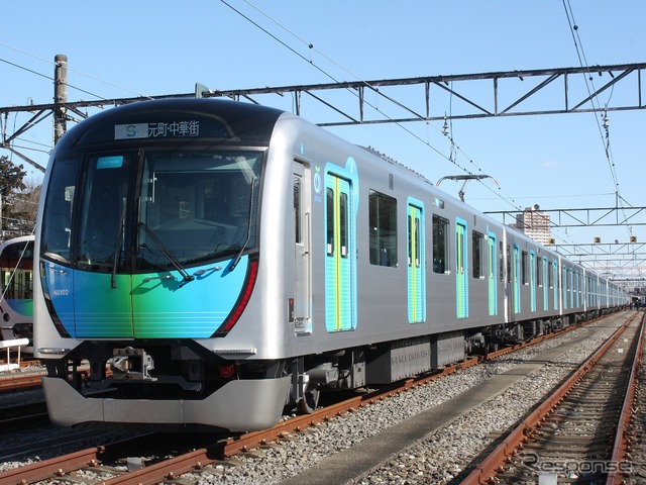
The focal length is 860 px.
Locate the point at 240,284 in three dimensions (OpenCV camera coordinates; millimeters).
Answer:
(-681, 347, 7145)

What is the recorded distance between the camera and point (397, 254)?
11.2m

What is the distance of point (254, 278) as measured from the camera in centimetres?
717

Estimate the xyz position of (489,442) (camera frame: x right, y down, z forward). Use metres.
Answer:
(1.70, 2.04, 8.82)

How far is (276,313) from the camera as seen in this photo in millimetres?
7203

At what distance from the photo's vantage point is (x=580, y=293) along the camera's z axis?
4275 cm

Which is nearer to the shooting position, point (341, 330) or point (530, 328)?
point (341, 330)

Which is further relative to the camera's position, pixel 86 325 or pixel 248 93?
pixel 248 93

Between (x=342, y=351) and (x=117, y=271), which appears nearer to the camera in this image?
(x=117, y=271)

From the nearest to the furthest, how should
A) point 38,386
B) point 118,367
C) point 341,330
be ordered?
point 118,367, point 341,330, point 38,386

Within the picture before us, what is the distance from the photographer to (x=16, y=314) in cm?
2227

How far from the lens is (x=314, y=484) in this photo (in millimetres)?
6852

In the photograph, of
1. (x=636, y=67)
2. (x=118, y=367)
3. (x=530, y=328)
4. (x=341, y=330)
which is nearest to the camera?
(x=118, y=367)

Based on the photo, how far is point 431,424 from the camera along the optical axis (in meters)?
9.88

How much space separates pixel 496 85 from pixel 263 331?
40.6 feet

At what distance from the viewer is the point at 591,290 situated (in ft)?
167

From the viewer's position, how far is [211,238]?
7242mm

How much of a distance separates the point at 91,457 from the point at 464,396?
6.56 metres

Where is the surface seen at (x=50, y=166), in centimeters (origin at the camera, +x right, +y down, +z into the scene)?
(-252, -71, 799)

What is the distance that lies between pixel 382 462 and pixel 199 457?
1.60 meters

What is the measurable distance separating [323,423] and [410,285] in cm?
289

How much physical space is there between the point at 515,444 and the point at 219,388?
314 centimetres

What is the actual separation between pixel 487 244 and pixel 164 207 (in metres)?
11.7
